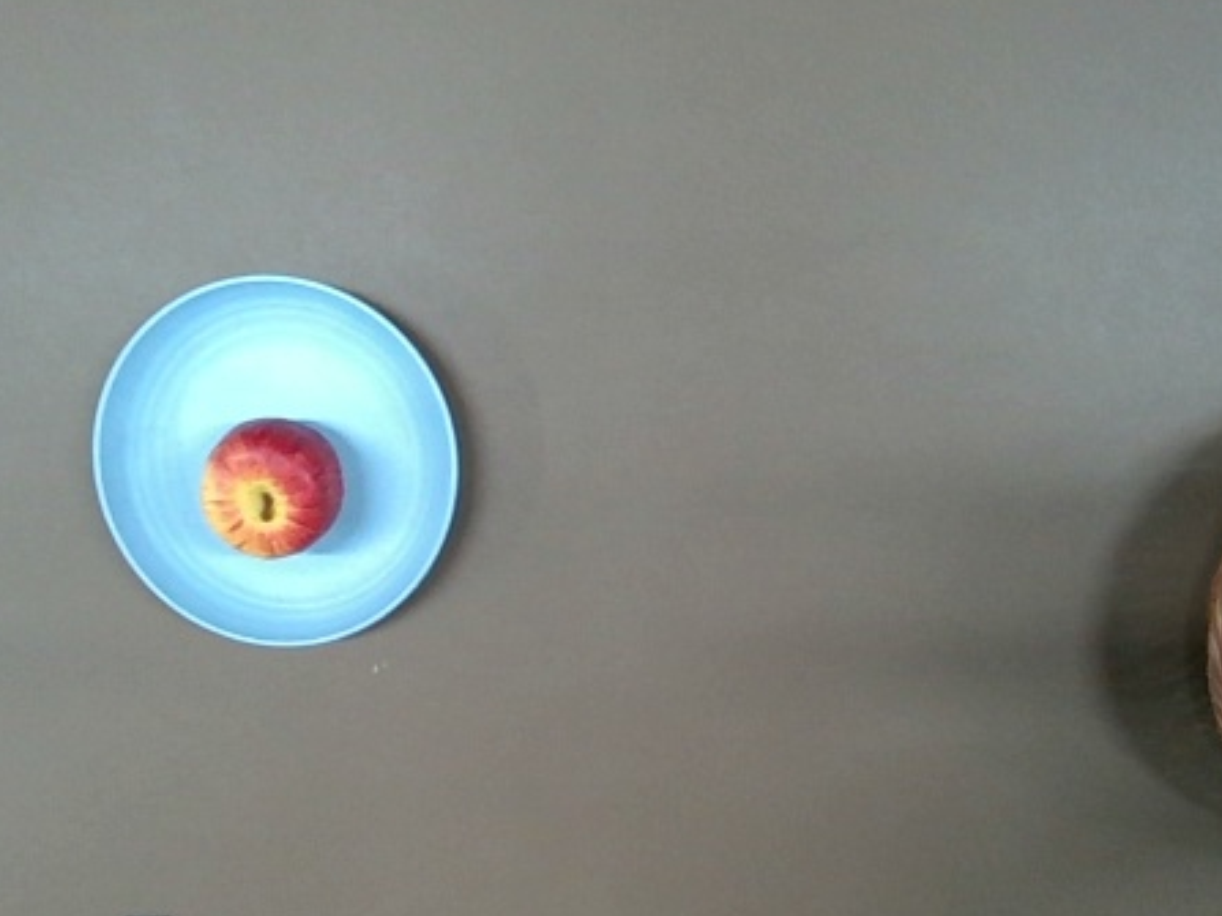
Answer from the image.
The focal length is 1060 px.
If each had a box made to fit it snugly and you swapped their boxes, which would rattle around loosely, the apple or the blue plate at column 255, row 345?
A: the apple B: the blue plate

A

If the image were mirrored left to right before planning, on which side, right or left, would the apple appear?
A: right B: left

A

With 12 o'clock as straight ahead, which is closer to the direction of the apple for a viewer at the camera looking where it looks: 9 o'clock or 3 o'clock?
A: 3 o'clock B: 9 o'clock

B

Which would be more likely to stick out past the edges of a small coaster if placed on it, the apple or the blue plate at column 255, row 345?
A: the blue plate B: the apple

A

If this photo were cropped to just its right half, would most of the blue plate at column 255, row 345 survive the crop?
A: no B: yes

A

